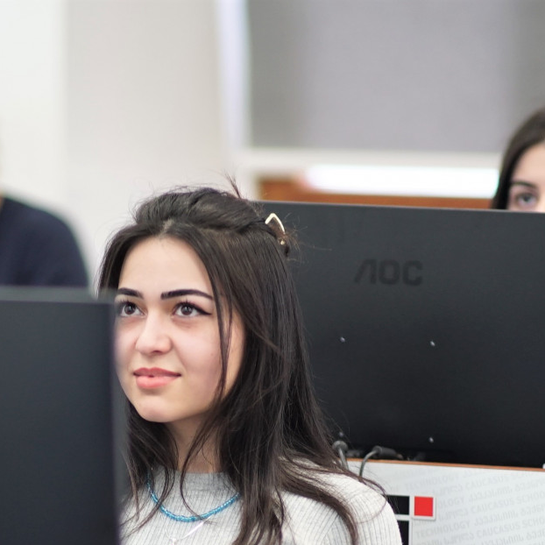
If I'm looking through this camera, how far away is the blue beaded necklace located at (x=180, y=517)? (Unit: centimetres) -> 253.3 centimetres
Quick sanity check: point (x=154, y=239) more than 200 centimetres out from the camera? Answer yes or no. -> yes
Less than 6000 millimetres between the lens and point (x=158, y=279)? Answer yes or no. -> yes
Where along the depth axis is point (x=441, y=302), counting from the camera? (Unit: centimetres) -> 268.1 centimetres
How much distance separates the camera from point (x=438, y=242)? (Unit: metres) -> 2.681 metres
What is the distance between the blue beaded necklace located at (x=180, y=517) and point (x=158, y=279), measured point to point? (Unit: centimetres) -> 26.0 centimetres
